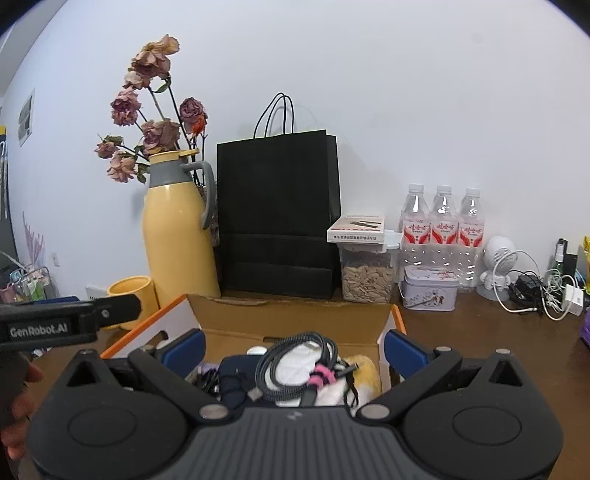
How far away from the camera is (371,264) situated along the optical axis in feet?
1.619

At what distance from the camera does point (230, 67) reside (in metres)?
0.561

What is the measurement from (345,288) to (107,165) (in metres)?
0.944

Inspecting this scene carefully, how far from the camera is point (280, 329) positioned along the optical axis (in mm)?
412

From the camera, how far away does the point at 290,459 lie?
4.2 centimetres

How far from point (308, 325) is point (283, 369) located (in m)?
0.128

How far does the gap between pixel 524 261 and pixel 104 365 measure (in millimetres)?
719

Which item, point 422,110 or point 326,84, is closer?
point 422,110

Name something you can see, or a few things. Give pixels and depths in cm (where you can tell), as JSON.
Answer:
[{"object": "box", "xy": [295, 318], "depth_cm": 39.8}, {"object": "coiled dark cable", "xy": [295, 365]}, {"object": "seed container", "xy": [367, 273], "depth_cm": 49.9}, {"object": "tin", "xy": [429, 287], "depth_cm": 46.1}]

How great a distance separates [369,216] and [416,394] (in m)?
0.531

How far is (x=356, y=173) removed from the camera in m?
0.571

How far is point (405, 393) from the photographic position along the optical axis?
0.208 feet

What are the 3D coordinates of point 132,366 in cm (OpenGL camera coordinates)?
(-5.3, -3.3, -7.4)

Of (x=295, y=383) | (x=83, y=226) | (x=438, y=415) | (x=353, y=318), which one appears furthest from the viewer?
(x=83, y=226)

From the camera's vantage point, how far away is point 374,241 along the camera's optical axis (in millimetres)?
446

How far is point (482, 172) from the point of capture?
1.553 feet

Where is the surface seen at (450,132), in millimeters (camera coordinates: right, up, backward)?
(332, 289, -470)

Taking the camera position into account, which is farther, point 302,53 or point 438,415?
point 302,53
